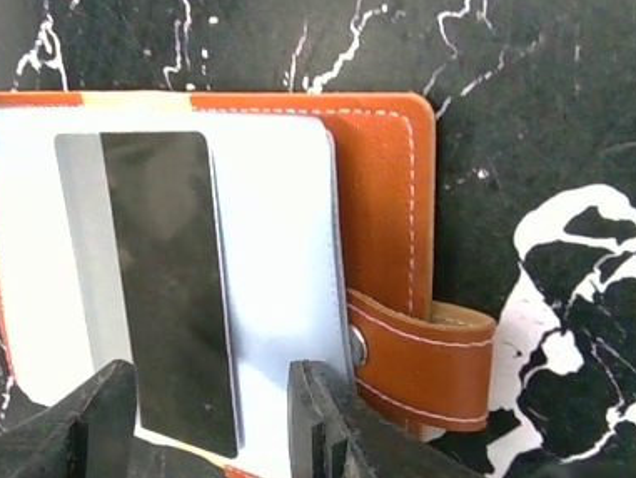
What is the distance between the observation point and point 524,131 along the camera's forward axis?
11.9 cm

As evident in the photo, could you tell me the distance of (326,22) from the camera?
13.5 cm

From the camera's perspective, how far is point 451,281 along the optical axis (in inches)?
5.25

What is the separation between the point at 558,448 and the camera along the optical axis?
0.423 feet

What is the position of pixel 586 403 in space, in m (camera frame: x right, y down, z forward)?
(0.049, 0.030, 0.124)

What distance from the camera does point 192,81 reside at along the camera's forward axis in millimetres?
158

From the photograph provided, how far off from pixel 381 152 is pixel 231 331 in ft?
0.191

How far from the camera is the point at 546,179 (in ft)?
0.390

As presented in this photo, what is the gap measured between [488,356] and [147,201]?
0.087 metres

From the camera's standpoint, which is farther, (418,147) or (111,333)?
(111,333)

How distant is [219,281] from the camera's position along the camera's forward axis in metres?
0.154

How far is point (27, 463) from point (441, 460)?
55 mm

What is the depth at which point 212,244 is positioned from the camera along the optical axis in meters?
0.152

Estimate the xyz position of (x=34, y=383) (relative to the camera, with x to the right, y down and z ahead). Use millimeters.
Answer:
(-95, 48, 208)

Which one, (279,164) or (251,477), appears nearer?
(279,164)

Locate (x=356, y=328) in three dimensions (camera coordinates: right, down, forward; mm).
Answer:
(8, 18, 136)

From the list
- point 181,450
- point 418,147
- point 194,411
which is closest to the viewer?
point 418,147

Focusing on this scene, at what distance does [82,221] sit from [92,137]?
0.025m

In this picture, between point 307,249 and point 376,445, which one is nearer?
point 376,445

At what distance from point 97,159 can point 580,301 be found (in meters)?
0.115

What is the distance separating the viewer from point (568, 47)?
0.369 feet

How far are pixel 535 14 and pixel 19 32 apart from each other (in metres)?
0.147

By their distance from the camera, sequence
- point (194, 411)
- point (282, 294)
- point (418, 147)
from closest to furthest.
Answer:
1. point (418, 147)
2. point (282, 294)
3. point (194, 411)
